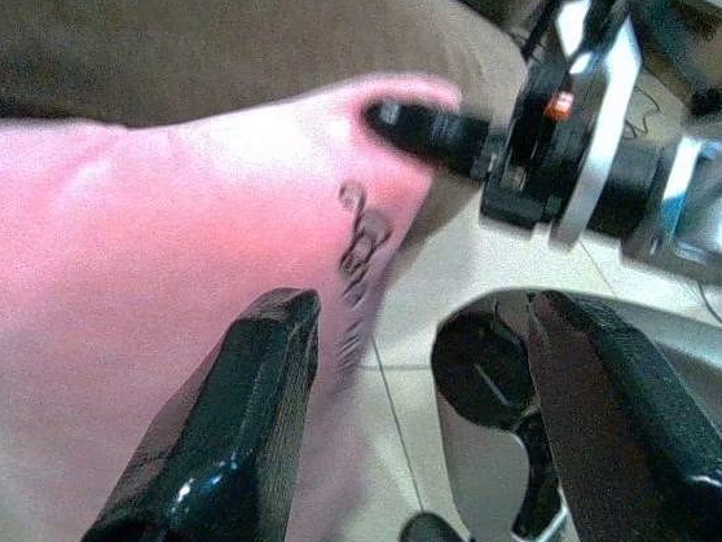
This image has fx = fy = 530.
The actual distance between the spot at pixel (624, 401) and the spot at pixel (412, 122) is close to eight inches.
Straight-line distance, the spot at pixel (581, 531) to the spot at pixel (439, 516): twenty-five inches.
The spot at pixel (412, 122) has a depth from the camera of ten inches.
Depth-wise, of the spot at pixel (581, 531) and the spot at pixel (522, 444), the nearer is the spot at pixel (581, 531).
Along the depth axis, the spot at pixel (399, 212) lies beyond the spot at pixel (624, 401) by eight inches.
